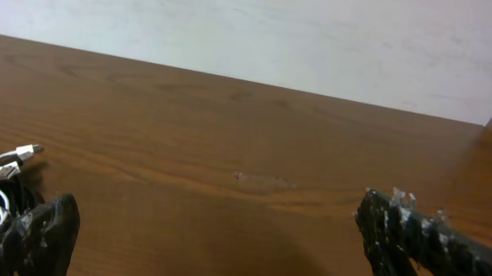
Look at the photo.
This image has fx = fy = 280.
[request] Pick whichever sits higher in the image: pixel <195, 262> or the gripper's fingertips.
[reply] In the image, the gripper's fingertips appear higher than pixel <195, 262>.
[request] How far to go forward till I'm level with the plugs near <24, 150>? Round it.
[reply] 20 centimetres or so.
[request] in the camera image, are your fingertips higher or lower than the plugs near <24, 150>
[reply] The fingertips are lower in the camera image.
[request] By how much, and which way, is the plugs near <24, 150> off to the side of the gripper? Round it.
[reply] 22 centimetres left or so.
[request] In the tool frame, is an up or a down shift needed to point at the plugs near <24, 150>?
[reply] It's down.
